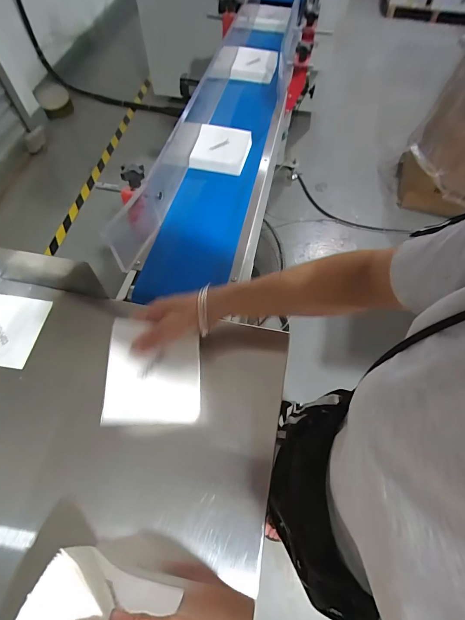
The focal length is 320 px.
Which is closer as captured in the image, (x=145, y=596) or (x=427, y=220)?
(x=145, y=596)

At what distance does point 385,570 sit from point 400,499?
0.045 m

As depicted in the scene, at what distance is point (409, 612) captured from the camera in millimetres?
190

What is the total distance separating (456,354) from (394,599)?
153mm

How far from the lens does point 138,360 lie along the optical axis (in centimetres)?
41.4

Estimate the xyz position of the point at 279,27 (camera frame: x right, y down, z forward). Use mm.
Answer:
(157, -948, 1053)

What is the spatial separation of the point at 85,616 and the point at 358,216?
1.937 metres

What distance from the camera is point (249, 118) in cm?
105.2

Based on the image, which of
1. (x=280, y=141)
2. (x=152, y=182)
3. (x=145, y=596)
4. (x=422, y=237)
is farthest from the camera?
(x=280, y=141)

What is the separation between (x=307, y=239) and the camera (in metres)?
1.717

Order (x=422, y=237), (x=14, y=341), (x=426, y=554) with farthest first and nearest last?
(x=14, y=341) > (x=422, y=237) > (x=426, y=554)

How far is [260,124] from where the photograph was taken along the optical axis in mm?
1029

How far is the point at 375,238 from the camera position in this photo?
5.889 ft

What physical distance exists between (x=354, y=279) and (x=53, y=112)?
8.259 ft

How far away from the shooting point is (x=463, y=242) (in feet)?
0.809

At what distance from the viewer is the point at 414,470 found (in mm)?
207

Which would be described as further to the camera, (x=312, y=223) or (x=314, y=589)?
(x=312, y=223)

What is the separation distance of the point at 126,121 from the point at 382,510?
2.621 metres

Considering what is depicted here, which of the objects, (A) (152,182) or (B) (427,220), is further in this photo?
(B) (427,220)

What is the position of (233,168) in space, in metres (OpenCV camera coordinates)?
(0.002, -0.307, 0.687)

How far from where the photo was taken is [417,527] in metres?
0.200

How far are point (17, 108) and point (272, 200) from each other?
5.326 ft

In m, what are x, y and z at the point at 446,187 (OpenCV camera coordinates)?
(1.086, -0.628, 1.627)
